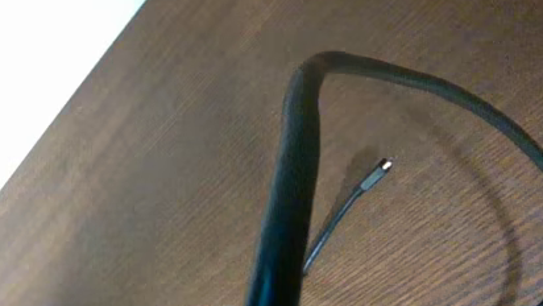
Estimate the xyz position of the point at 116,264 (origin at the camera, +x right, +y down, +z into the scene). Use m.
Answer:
(-0.152, 0.110, 0.401)

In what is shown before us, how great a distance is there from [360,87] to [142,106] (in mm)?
220

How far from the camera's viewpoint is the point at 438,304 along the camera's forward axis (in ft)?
0.889

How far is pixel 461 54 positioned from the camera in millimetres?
298

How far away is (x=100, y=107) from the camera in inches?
18.04

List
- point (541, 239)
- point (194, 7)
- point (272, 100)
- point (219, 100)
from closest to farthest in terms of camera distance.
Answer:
point (541, 239), point (272, 100), point (219, 100), point (194, 7)

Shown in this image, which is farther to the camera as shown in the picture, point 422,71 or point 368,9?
point 368,9

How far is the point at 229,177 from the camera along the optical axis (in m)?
0.361

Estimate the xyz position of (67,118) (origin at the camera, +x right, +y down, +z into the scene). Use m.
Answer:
(-0.241, -0.042, 0.484)

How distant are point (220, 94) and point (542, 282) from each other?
10.47 inches

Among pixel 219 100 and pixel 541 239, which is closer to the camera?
pixel 541 239

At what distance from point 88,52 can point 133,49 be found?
0.188ft

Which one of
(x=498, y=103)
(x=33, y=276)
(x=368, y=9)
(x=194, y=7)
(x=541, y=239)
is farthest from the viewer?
(x=33, y=276)

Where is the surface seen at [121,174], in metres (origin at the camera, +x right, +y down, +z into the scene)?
(-0.153, 0.022, 0.422)

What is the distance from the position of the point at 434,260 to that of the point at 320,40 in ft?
0.596

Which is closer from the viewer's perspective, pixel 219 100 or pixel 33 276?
pixel 219 100

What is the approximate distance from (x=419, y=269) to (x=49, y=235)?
391mm

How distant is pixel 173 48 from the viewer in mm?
423

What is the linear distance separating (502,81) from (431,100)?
1.59 inches

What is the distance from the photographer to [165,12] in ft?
1.441

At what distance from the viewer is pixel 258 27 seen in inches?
14.94

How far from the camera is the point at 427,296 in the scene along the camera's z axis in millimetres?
274

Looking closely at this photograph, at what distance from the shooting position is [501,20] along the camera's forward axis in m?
0.292
